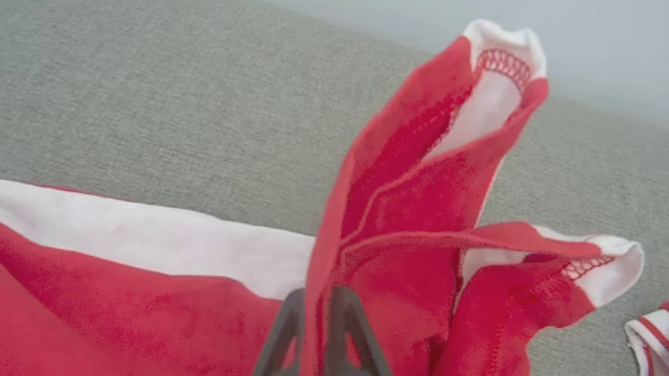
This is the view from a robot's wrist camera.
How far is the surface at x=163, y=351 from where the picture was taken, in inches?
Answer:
6.8 inches
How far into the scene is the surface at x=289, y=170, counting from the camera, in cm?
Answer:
26.1 centimeters
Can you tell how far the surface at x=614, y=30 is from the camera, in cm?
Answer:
45.4 centimeters
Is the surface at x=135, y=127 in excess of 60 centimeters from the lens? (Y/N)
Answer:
N
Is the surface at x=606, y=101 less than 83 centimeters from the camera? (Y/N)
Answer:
Y
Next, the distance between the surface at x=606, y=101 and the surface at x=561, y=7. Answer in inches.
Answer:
4.2 inches
